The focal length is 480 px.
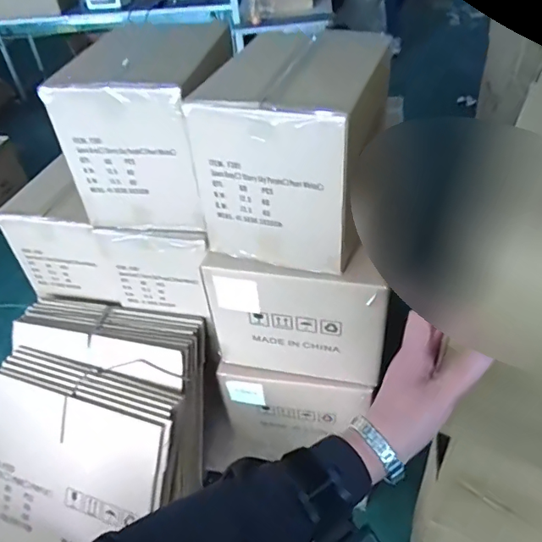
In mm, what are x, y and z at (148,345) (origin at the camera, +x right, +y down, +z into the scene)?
(-332, 203, 1303)

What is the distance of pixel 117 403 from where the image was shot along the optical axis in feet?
4.058

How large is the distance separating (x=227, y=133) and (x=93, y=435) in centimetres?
86.5

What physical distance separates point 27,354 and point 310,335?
31.25 inches

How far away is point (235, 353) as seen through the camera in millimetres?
1334

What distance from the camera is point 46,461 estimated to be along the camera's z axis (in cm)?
127.8

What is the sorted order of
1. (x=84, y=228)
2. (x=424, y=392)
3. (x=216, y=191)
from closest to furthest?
(x=424, y=392) → (x=216, y=191) → (x=84, y=228)

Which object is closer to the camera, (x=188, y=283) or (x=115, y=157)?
(x=115, y=157)

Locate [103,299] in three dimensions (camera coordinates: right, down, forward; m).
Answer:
(-0.502, 0.085, 1.444)

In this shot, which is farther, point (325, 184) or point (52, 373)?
point (52, 373)

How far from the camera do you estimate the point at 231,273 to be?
1.119m

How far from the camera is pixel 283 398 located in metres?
1.345

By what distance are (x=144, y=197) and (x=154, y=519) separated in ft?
2.948

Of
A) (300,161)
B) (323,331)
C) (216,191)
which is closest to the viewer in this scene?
(300,161)

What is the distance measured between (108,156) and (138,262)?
0.317m

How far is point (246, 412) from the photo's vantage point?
1364 mm

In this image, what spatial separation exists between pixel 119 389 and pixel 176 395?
0.158 metres

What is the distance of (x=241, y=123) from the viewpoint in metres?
0.853

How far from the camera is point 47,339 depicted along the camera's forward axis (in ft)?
4.370

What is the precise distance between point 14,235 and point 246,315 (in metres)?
0.707

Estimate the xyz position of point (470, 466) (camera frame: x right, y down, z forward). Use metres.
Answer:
(0.235, 0.230, 0.567)

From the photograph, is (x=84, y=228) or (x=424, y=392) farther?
(x=84, y=228)

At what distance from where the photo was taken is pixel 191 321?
52.97 inches
